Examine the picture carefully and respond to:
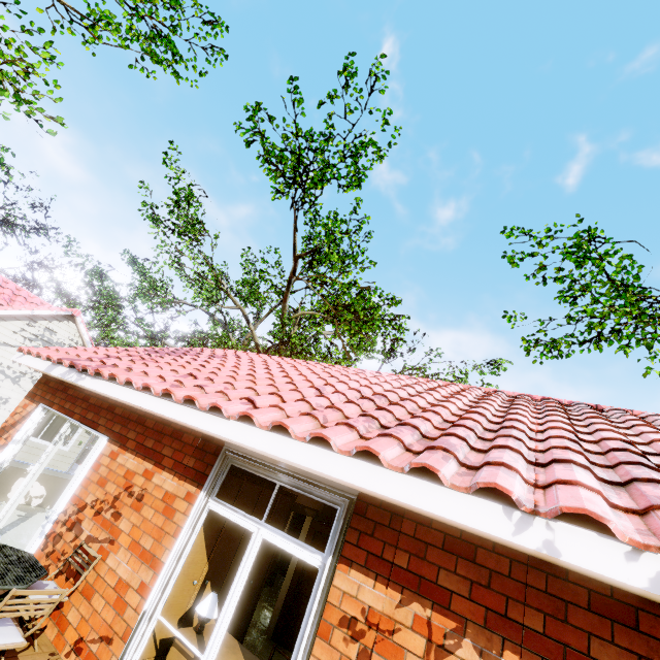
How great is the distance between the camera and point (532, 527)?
220cm

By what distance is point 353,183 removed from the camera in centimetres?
1145

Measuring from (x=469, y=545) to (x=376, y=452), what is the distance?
1.09 meters

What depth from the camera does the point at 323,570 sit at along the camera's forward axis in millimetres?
3156

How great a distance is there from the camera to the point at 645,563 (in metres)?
1.90

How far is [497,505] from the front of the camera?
234 centimetres

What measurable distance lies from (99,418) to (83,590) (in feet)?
8.94

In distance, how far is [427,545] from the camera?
9.52 ft

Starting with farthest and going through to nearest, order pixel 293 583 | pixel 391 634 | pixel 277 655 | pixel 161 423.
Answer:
pixel 293 583
pixel 277 655
pixel 161 423
pixel 391 634

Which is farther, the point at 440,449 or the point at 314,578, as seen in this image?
the point at 314,578

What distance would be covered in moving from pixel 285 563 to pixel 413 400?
9.19 meters

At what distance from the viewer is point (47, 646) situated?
3811 mm

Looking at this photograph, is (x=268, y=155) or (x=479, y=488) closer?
(x=479, y=488)

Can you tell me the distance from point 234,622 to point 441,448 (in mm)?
4397

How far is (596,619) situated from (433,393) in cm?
397

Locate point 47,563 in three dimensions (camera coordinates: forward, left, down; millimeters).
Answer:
(4574, 3910, 3238)

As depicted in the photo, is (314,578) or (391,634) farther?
(314,578)

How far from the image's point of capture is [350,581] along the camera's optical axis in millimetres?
2988

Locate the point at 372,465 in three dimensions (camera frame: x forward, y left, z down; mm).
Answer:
(2857, -371, 1174)

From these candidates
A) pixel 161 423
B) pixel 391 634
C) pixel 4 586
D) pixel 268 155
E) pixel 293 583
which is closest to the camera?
pixel 391 634

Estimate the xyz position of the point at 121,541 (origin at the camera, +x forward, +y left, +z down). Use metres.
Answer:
(4.27, 2.70, 2.74)

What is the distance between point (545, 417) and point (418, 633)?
3787 millimetres

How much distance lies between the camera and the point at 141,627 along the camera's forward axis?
11.5 ft
